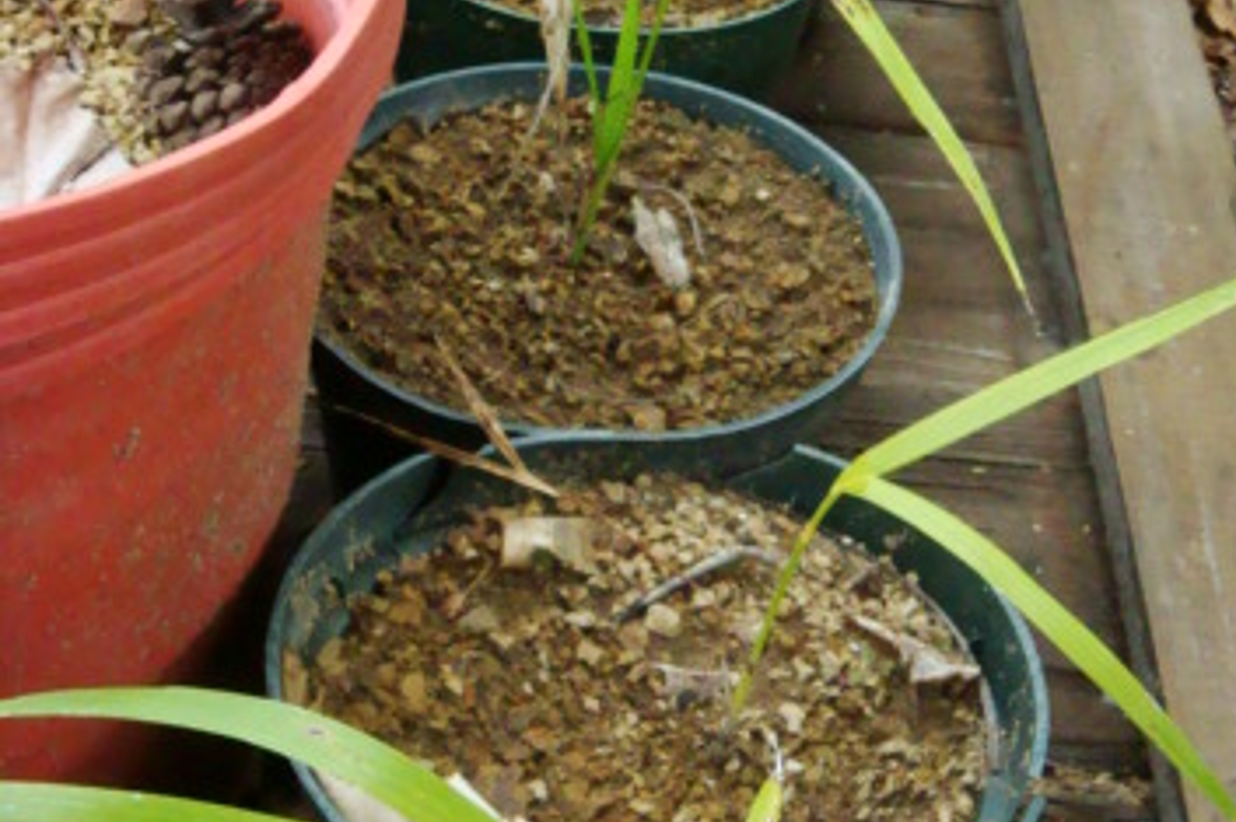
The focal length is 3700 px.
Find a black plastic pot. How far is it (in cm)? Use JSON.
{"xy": [793, 487], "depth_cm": 74.2}
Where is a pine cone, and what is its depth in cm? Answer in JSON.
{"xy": [218, 61], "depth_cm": 66.0}
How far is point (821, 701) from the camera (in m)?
0.693
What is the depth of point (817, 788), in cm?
67.8
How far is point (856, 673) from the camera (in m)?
0.701
